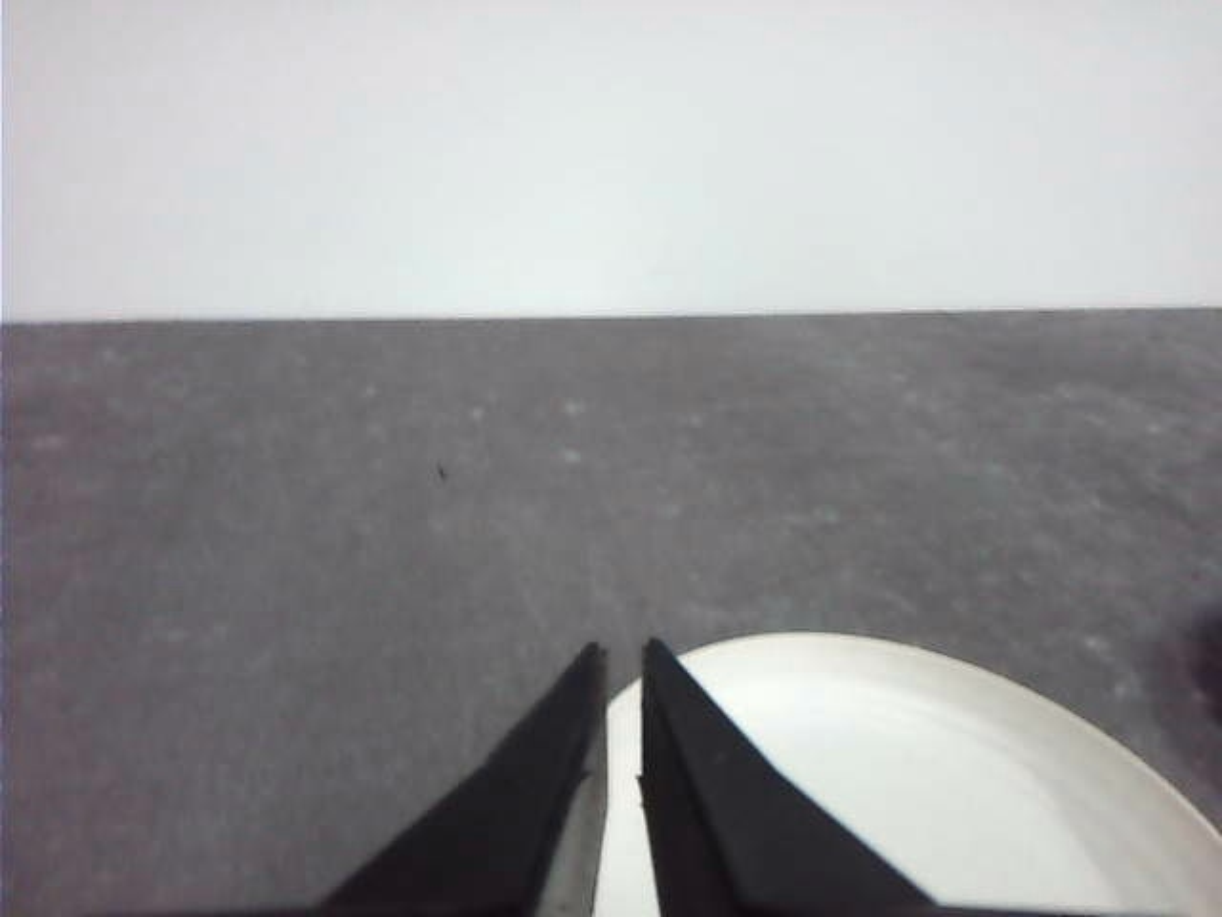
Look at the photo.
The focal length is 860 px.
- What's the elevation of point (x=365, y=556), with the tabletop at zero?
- 0.0 cm
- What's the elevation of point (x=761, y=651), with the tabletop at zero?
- 2.1 cm
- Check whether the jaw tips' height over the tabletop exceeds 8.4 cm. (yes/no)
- yes
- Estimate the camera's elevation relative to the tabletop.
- 22.8 cm
